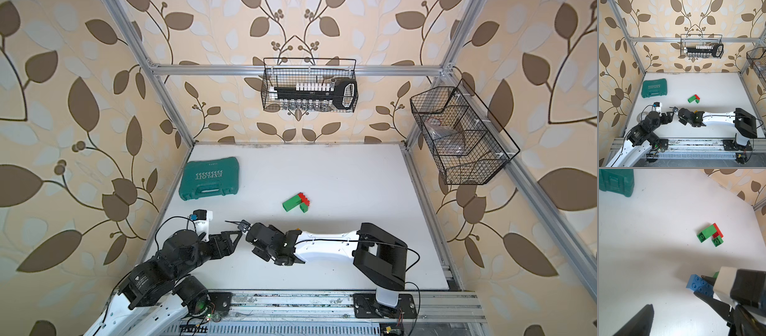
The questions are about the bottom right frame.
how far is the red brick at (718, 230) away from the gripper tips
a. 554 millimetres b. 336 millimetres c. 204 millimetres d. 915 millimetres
b
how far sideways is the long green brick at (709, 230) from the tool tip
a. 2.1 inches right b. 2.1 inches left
a
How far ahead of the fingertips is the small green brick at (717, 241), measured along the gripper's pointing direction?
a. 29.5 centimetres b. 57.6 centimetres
a
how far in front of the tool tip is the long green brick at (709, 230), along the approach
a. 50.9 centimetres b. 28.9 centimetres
b
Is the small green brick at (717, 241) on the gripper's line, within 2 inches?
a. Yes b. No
b
